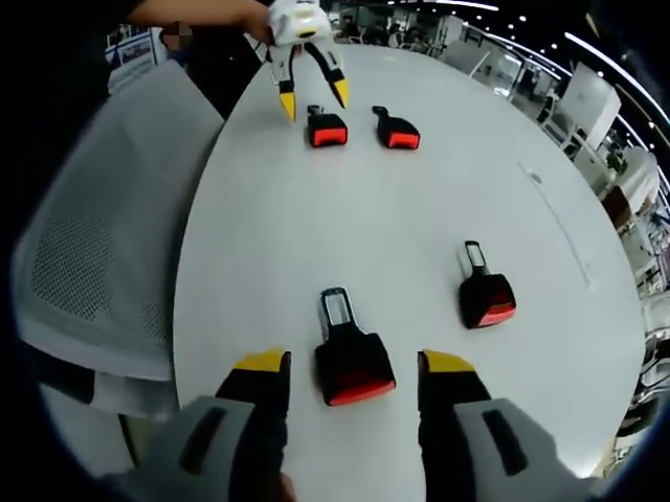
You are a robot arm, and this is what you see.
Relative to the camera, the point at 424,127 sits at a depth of 33.9 cm.
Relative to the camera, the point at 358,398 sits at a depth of 12.4 cm.
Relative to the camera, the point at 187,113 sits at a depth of 23.6 cm.
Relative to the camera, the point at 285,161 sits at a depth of 26.1 cm.
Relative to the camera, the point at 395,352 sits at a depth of 16.2 cm.
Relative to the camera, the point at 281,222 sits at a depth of 21.5 cm.
